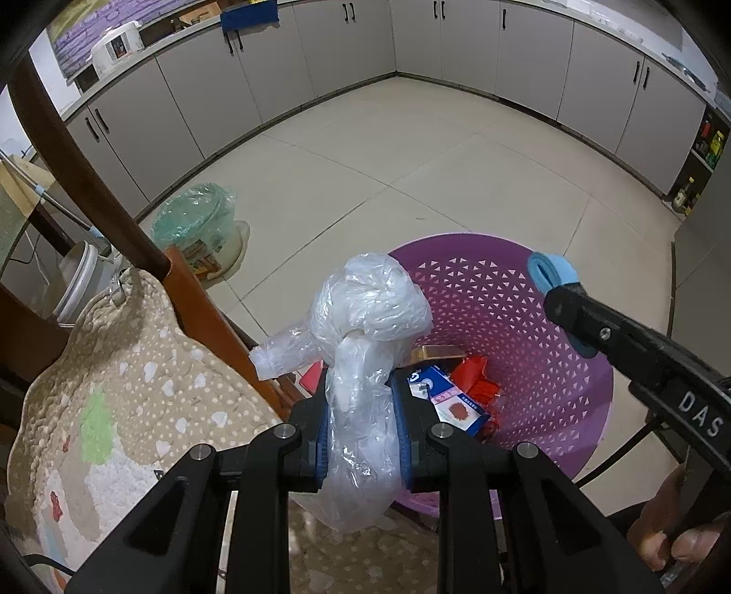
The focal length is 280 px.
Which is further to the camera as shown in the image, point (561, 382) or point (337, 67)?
point (337, 67)

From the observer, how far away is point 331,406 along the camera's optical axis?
0.093 metres

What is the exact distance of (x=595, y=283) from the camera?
2.078 ft

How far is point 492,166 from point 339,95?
1167 millimetres

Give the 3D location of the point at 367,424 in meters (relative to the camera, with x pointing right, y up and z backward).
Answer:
(0.001, -0.041, -0.089)

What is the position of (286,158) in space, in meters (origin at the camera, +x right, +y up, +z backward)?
(-0.336, 0.637, -1.078)

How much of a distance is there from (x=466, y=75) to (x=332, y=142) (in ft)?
3.637

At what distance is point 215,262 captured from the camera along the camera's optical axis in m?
0.736

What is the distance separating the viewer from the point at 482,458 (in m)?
0.063

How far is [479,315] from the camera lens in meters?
0.289

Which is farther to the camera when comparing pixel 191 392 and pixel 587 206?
pixel 587 206

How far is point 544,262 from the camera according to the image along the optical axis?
12.1 centimetres

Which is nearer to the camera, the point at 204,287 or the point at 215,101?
the point at 204,287

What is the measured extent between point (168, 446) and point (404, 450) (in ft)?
0.567

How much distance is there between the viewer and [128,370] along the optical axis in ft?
0.579

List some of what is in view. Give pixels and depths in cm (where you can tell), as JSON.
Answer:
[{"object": "wooden chair", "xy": [92, 183]}, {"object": "crumpled clear plastic bag", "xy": [368, 320]}, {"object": "purple perforated basket", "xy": [484, 283], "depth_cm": 25.3}, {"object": "beige patterned cushion", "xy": [114, 389]}]

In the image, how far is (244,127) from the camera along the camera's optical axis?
1.192 metres

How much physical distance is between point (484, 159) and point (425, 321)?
3.690 ft
